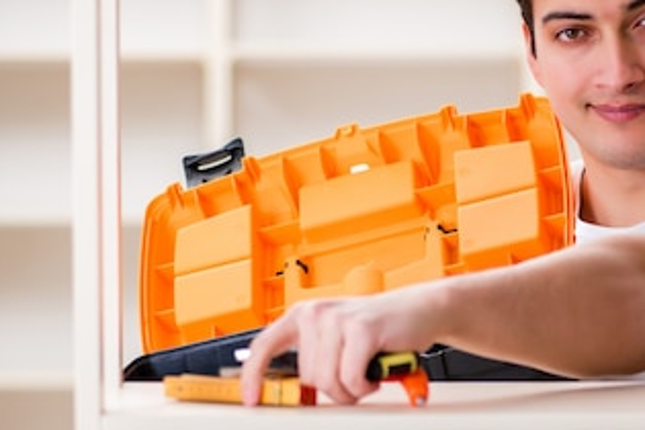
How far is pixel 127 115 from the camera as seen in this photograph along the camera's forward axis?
4.07 m

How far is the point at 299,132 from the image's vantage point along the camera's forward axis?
404 cm

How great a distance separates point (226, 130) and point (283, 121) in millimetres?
269

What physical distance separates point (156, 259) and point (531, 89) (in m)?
2.32

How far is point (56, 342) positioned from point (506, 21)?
150 centimetres

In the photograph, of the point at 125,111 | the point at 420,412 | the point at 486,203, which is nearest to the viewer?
the point at 420,412

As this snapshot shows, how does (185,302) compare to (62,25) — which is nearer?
(185,302)

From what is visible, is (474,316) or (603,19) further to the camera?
(603,19)

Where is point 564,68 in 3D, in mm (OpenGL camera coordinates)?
(263, 160, -1613)

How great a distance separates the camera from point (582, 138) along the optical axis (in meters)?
1.61

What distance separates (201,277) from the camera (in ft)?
5.09

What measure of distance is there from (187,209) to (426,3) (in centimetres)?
251

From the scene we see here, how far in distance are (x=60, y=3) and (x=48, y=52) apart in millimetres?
297

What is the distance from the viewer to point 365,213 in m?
1.56

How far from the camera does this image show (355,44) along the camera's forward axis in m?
3.77

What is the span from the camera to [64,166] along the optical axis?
408 centimetres

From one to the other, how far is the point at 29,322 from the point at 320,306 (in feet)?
10.4

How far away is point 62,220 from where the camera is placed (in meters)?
3.79

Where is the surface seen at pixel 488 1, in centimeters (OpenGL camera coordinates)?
(45, 58, -401)

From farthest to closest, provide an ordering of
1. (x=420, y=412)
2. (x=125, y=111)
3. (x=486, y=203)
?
(x=125, y=111) > (x=486, y=203) > (x=420, y=412)

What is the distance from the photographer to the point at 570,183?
57.1 inches

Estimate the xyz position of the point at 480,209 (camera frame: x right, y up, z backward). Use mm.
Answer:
(161, 5, -1508)

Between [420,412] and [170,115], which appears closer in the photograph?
[420,412]
